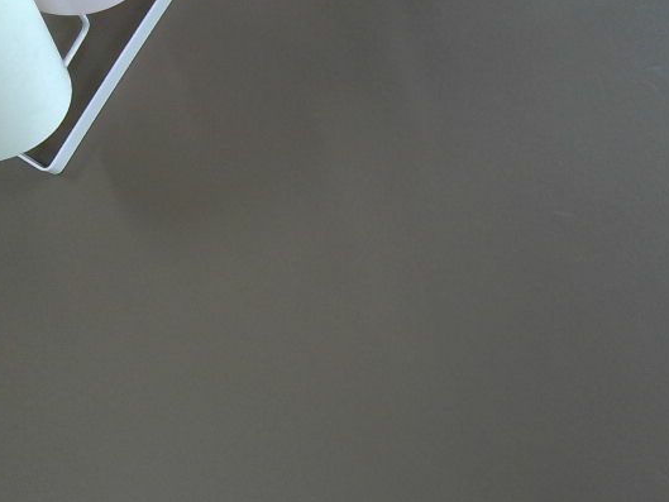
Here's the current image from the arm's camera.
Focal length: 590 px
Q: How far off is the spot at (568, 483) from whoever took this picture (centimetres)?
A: approximately 35 centimetres
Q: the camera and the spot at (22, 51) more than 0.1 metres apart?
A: yes
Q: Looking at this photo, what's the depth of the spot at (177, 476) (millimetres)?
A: approximately 335 millimetres
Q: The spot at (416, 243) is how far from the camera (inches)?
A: approximately 14 inches
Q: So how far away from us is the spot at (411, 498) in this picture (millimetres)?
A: approximately 342 millimetres
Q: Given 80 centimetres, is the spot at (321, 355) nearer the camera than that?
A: yes
